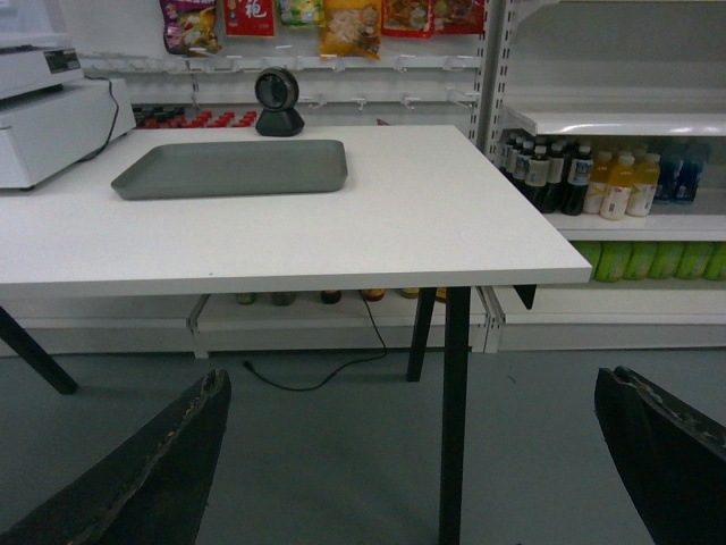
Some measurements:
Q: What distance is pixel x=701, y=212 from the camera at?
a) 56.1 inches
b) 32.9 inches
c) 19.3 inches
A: a)
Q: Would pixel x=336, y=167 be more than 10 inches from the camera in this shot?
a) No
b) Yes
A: b)
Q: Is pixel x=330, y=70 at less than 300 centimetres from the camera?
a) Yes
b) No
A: a)
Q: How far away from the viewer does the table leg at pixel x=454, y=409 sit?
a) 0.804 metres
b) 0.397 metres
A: a)
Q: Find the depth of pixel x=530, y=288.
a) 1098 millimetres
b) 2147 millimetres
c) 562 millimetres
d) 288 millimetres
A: c)
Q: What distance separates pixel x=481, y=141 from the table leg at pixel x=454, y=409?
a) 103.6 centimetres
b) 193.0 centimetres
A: a)
